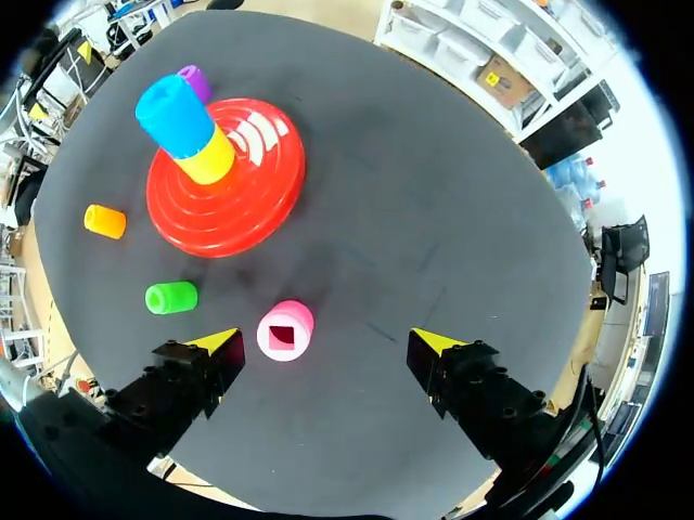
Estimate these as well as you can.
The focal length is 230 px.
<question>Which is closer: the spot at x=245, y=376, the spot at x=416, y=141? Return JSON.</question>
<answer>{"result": "spot at x=245, y=376"}</answer>
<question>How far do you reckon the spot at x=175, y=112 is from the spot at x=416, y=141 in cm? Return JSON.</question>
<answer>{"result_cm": 22.5}</answer>
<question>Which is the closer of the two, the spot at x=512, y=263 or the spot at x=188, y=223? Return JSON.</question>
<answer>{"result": "spot at x=188, y=223"}</answer>
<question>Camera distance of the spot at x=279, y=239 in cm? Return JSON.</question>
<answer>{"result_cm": 19.6}</answer>
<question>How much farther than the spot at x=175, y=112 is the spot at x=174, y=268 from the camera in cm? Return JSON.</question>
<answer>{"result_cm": 9.6}</answer>
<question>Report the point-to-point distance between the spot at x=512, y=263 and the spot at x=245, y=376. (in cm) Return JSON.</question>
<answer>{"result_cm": 30.6}</answer>
